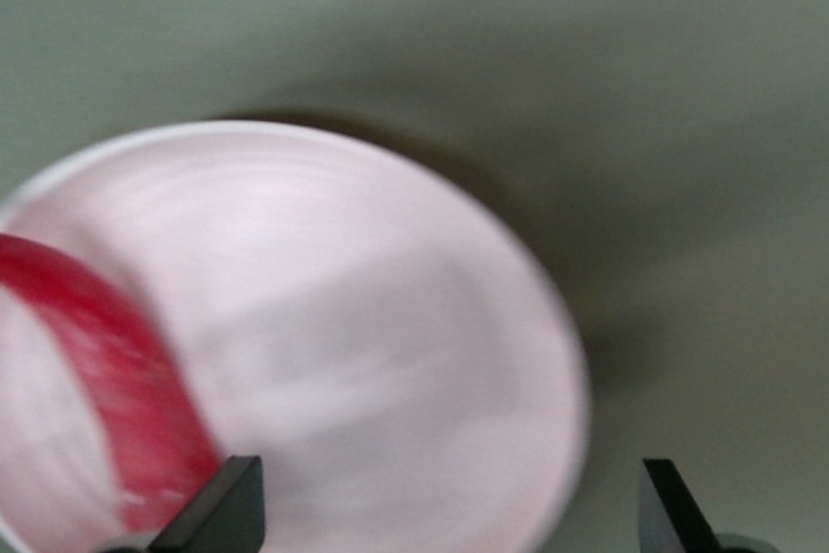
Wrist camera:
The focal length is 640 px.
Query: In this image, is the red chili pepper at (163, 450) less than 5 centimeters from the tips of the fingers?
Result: No
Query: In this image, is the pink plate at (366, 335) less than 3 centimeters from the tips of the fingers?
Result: No
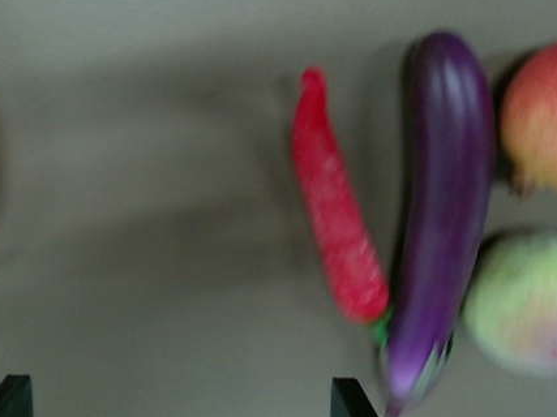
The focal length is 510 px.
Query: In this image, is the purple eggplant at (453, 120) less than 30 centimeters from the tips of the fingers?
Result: Yes
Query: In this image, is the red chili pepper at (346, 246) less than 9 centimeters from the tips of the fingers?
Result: No
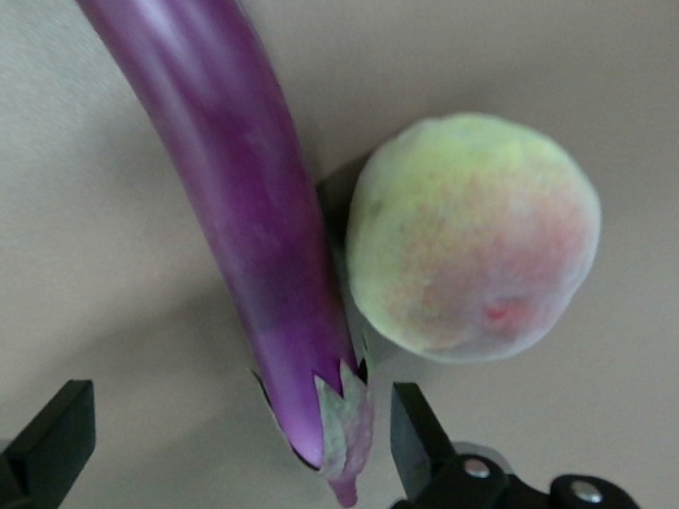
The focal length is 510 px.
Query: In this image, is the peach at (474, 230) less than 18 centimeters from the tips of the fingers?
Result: Yes
